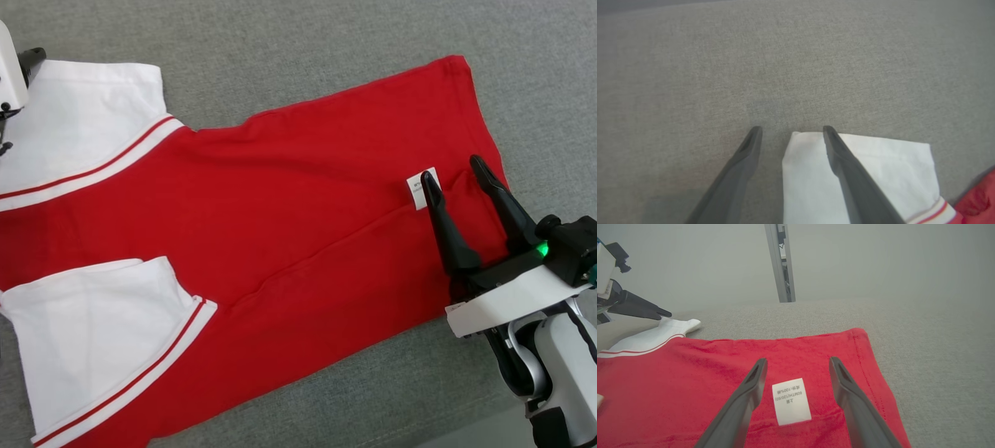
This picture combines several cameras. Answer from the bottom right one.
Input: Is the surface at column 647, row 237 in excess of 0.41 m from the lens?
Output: Yes.
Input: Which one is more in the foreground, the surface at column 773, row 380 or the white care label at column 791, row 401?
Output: The white care label at column 791, row 401.
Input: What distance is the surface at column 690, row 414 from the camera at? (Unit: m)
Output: Roughly 0.137 m.
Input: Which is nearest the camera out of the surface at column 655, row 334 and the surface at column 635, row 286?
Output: The surface at column 655, row 334.
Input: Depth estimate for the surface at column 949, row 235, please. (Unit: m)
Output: Roughly 0.442 m.
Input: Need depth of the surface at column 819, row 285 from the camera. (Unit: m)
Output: Roughly 0.592 m.
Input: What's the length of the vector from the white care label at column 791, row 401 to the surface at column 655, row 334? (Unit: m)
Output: Roughly 0.298 m.
